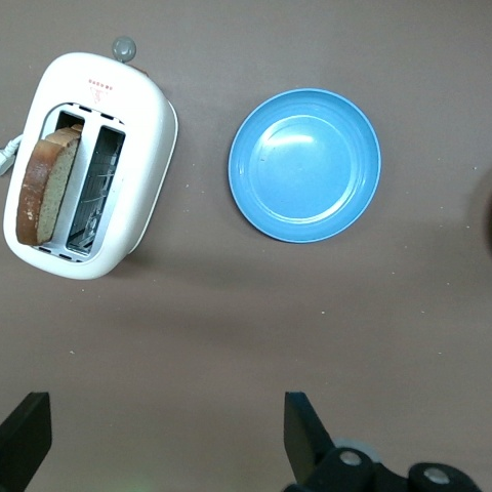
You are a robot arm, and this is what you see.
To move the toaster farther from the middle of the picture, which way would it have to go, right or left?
left
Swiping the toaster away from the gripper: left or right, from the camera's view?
left
